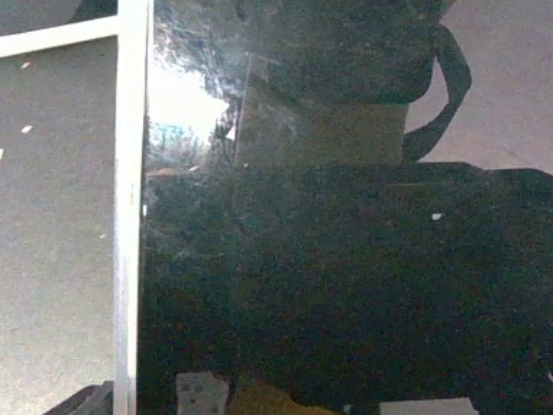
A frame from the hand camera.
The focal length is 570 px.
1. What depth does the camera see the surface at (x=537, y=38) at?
8.0 centimetres.
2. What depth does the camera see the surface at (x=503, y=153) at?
8.3 centimetres.
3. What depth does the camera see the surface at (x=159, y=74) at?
7.8 centimetres.
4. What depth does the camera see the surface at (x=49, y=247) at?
26.3 centimetres.
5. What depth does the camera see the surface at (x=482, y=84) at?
8.1 centimetres.
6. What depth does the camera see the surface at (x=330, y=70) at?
7.8 centimetres.
